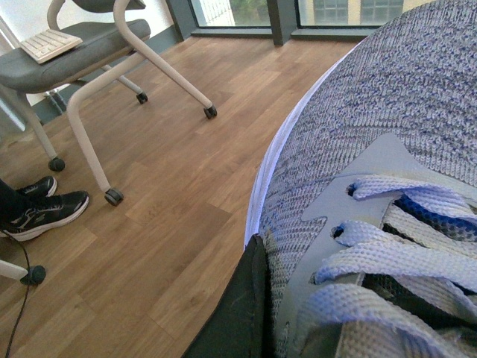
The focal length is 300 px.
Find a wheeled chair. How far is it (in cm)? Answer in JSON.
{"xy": [111, 53], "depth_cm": 86.8}
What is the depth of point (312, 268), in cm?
7.1
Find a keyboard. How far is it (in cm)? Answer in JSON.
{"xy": [51, 45], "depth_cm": 85.3}
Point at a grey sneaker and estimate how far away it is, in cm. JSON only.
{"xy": [387, 133], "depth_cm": 9.0}
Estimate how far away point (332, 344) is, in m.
0.060
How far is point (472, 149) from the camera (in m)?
0.080
